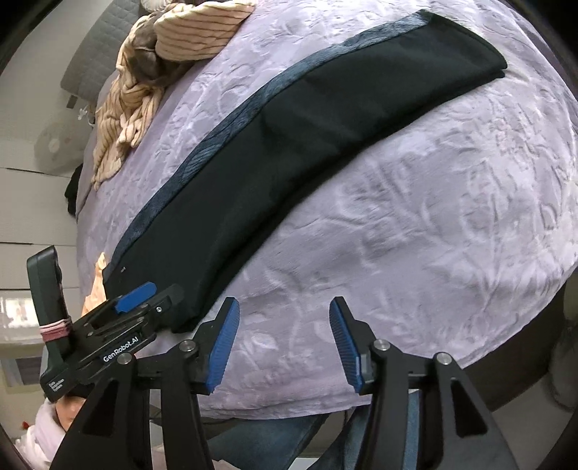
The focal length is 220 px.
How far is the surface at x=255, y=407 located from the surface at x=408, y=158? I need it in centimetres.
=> around 30.1 cm
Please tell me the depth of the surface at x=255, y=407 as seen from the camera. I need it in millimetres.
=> around 217 mm
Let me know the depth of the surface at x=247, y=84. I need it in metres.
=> around 0.248 m
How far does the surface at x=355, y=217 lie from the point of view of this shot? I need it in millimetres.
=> around 165 mm
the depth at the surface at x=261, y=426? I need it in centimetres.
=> around 23.2 cm
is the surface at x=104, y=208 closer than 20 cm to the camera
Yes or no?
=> no
